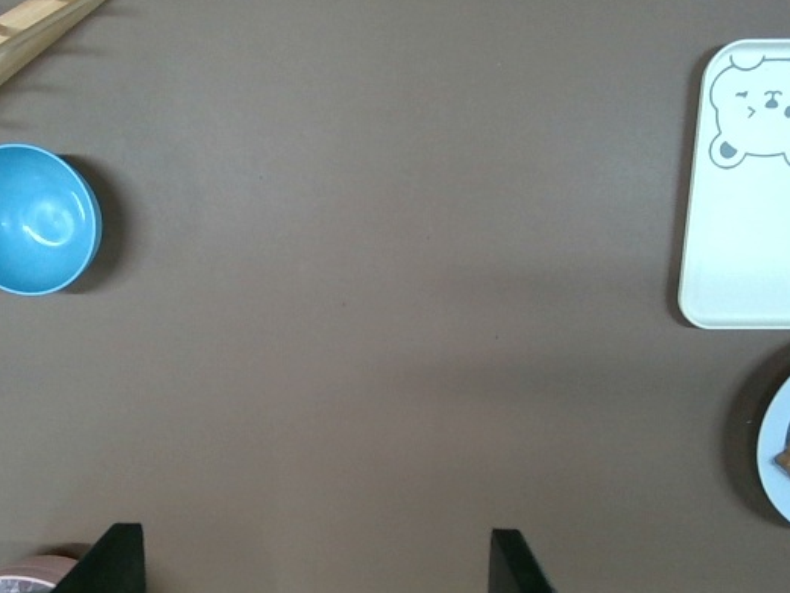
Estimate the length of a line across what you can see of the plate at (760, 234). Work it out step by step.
True size: about 26.9 cm
Edge pixels: (757, 40), (757, 328)
Size in pixels = 328 - 40 = 288 px
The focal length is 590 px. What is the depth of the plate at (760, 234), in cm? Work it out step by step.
Distance from the camera = focal length * true size / size in pixels = 590 * 26.9 / 288 = 55.1 cm
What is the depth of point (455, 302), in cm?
58.6
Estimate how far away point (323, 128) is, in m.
0.557
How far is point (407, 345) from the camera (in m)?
0.595
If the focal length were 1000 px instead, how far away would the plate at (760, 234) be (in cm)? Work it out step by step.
Distance from the camera = focal length * true size / size in pixels = 1000 * 26.9 / 288 = 93.4 cm
